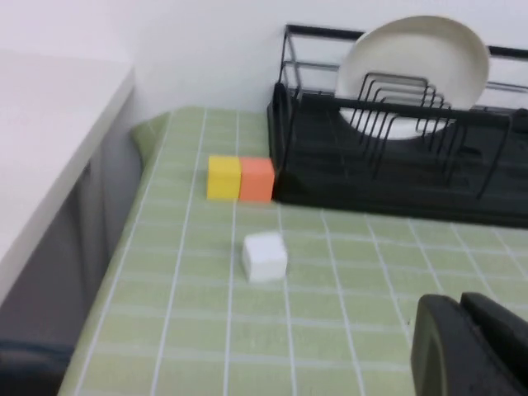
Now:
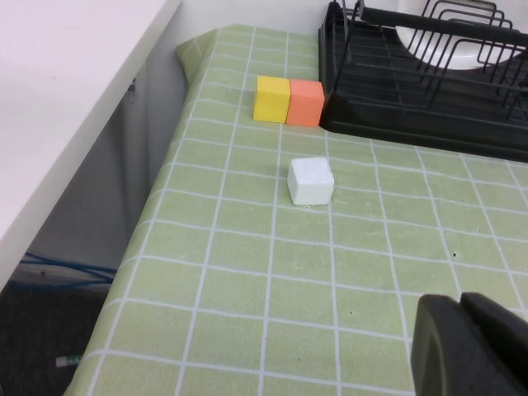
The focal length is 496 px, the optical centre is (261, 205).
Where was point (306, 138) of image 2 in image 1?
[259, 213]
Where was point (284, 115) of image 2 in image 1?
[236, 191]
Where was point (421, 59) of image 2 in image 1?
[363, 132]
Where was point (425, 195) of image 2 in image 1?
[377, 264]
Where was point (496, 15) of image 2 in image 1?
[428, 91]
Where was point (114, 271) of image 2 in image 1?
[69, 358]
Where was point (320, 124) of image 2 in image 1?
[273, 198]
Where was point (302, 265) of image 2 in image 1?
[260, 344]
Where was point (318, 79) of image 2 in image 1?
[269, 155]
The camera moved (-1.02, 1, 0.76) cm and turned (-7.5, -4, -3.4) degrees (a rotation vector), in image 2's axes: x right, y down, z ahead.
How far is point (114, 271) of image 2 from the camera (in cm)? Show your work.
In image 1: (69, 358)
Lens distortion: small
With the camera's turn undone = (69, 358) rotated by (7.5, 4, 3.4) degrees = (106, 277)
Shift in x = 106 - 114 = -8 px, too small to triangulate
Estimated depth ≈ 110.5 cm
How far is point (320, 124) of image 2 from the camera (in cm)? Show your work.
In image 1: (273, 198)
Lens distortion: small
With the camera's turn undone = (273, 198) rotated by (7.5, 4, 3.4) degrees = (310, 134)
Shift in x = 310 - 320 = -10 px
Pixels from centre = 310 - 261 = 49 px
Depth = (focal length · move right - pixels from centre · move ahead) / shift = (496 · (-1.02) - 49 · 0.76) / (-10) = (-505.92 - 37.24) / (-10) = -543.16 / (-10) = 54.3 cm
